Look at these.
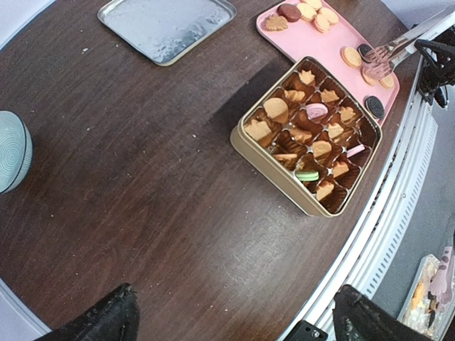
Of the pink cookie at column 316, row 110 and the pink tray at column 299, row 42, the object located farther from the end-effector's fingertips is the pink tray.
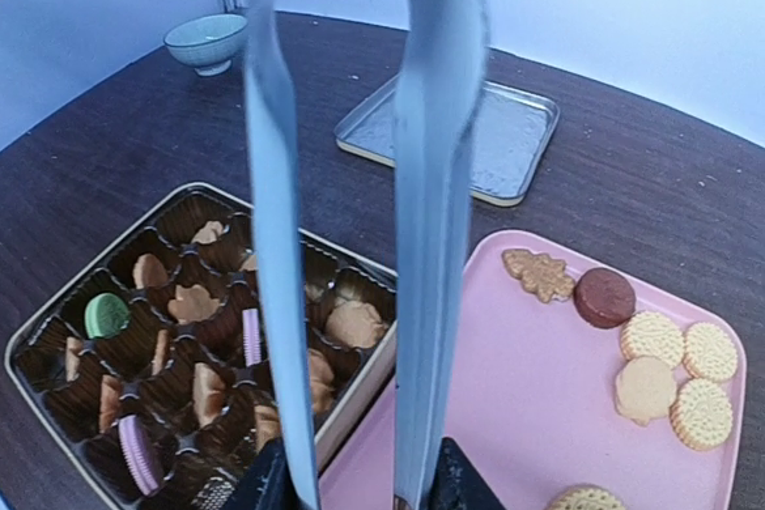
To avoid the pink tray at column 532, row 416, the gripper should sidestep left.
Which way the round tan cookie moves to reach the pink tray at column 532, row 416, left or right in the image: left.
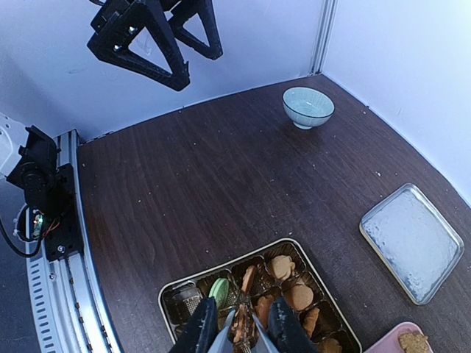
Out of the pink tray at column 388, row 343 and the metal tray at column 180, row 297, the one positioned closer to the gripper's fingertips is the metal tray.
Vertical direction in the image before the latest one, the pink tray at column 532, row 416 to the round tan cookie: up.
